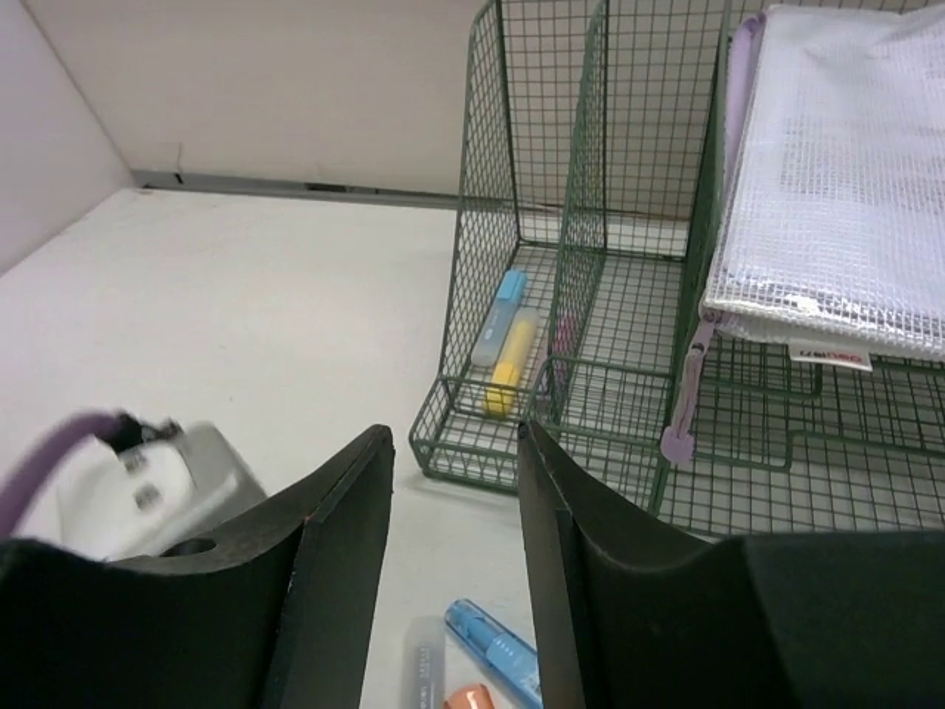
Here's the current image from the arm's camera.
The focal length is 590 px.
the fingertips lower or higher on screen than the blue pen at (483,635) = higher
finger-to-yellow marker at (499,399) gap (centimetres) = 31.8
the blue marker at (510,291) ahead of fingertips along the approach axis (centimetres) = 32.2
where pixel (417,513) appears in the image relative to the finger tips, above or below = below
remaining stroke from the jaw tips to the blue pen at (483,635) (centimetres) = 1.5
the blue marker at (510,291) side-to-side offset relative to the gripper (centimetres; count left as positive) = -4.0
